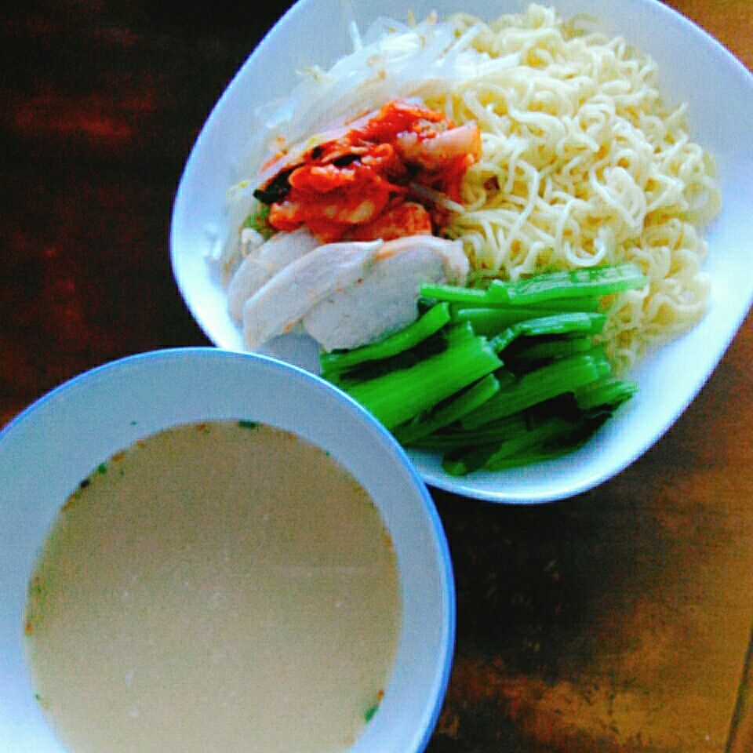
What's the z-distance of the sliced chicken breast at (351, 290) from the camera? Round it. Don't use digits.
Forty-one centimetres.
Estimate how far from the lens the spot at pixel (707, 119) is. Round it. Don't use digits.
Forty-three centimetres.
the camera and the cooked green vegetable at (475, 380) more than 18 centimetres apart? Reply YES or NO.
YES.
